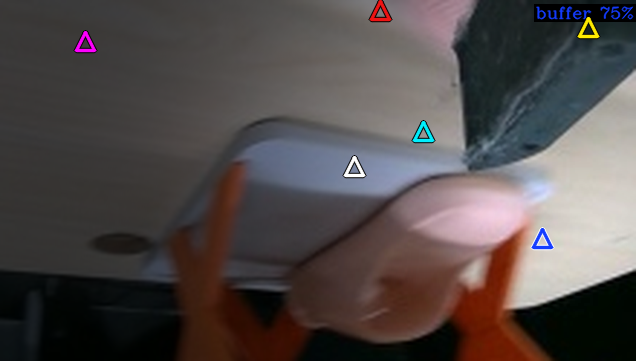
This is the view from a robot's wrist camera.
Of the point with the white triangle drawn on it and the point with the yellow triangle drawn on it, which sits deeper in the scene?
The point with the white triangle drawn on it.
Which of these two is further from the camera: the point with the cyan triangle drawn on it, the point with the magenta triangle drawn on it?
The point with the cyan triangle drawn on it.
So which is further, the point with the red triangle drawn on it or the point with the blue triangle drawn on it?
The point with the blue triangle drawn on it.
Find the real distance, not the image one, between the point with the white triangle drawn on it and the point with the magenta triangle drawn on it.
178 mm.
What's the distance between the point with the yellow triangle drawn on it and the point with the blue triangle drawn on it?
556 mm.
